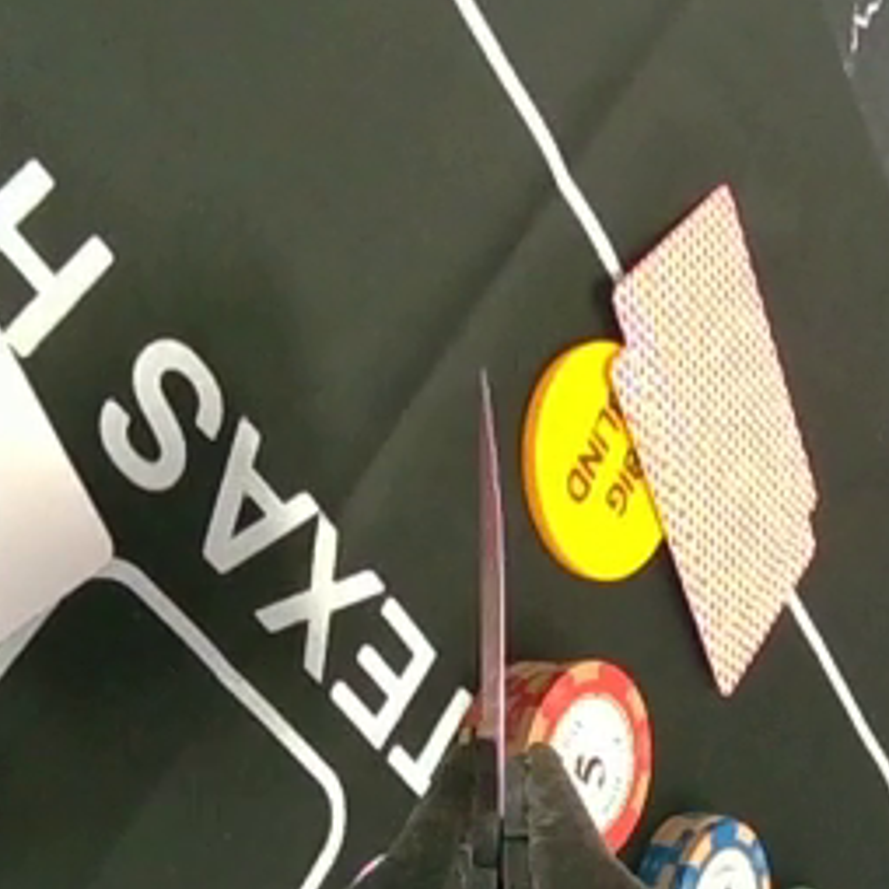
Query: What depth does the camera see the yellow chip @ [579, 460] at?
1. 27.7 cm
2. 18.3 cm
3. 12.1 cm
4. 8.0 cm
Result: 1
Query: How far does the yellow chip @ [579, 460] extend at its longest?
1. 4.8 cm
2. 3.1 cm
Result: 1
